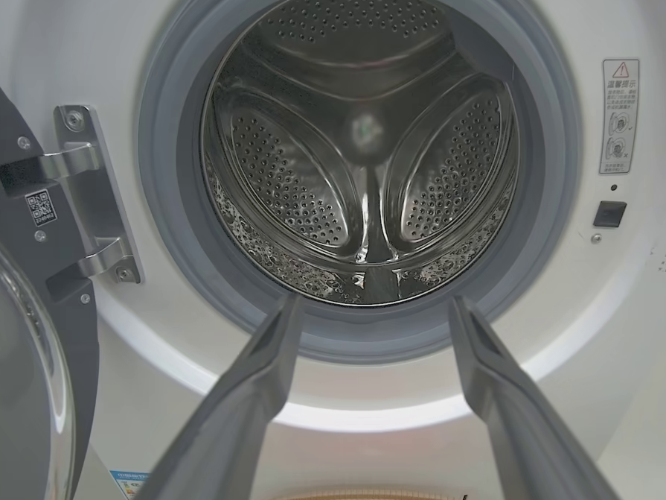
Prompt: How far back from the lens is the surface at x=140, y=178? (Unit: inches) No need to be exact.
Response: Maybe 11 in.

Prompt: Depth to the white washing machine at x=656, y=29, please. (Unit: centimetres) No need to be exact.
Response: Looks like 18 cm.

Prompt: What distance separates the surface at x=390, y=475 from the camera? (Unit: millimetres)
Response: 395 mm.

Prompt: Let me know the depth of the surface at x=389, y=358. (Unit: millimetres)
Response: It's roughly 325 mm from the lens.

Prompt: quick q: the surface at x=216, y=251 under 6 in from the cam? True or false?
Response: false

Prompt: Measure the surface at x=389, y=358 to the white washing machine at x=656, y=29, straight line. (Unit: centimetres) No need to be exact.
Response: roughly 30 cm

